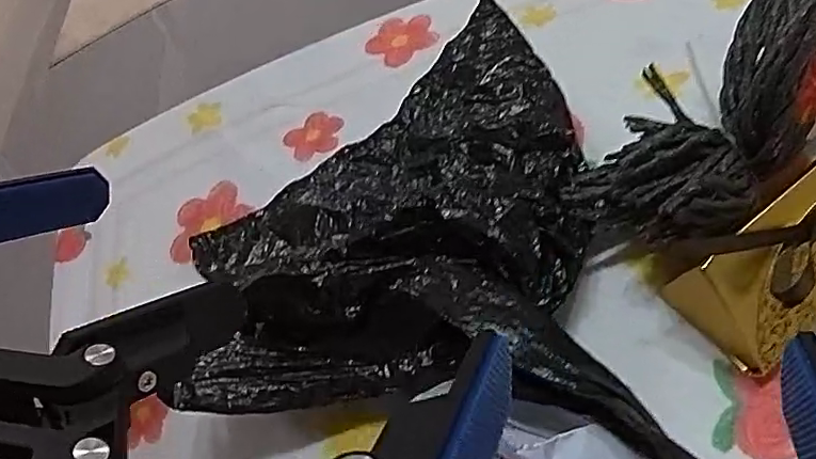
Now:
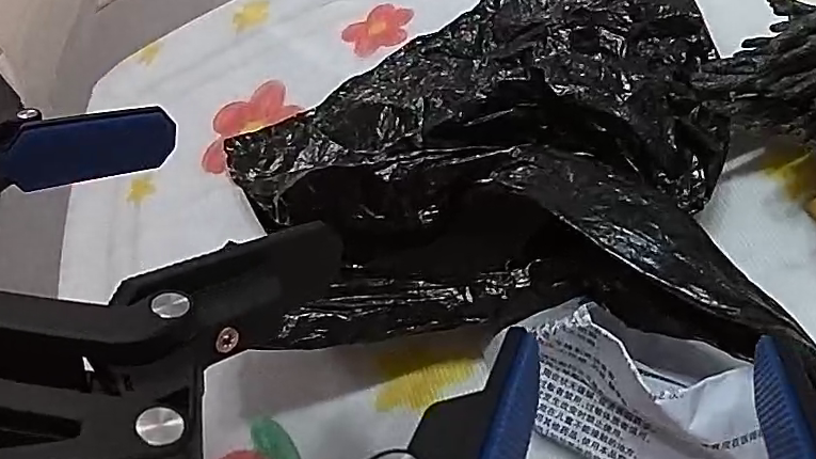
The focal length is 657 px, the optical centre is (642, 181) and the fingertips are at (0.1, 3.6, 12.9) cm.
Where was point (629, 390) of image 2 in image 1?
[500, 444]
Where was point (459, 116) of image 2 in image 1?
[373, 233]
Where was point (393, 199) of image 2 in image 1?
[326, 299]
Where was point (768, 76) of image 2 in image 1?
[622, 187]
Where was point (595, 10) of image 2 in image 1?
[489, 127]
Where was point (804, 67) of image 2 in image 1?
[654, 178]
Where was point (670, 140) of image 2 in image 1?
[535, 249]
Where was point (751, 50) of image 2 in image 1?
[611, 164]
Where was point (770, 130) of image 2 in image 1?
[627, 231]
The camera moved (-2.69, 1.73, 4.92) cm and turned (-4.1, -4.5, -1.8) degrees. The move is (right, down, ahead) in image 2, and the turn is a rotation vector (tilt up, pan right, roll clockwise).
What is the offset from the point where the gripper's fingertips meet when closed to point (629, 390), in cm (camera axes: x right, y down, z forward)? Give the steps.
In image 1: (500, 444)
Lens distortion: too large to triangulate
Depth by eye ≈ 14.3 cm
Right of the camera ≈ -0.3 cm
Down from the camera ≈ 4.7 cm
From the fingertips = (right, down, depth) - fingertips = (-0.3, 4.7, 14.3) - (0.1, 3.6, 12.9) = (-0.4, 1.1, 1.4) cm
Would closing now pinch that exact spot? maybe
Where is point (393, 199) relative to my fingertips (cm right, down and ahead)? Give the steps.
In image 1: (326, 299)
Lens distortion: too large to triangulate
Depth by eye ≈ 16.5 cm
Right of the camera ≈ -6.6 cm
Down from the camera ≈ 0.5 cm
From the fingertips = (right, down, depth) - fingertips = (-6.6, 0.5, 16.5) - (0.1, 3.6, 12.9) = (-6.7, -3.1, 3.6) cm
Would closing now pinch that exact spot? no
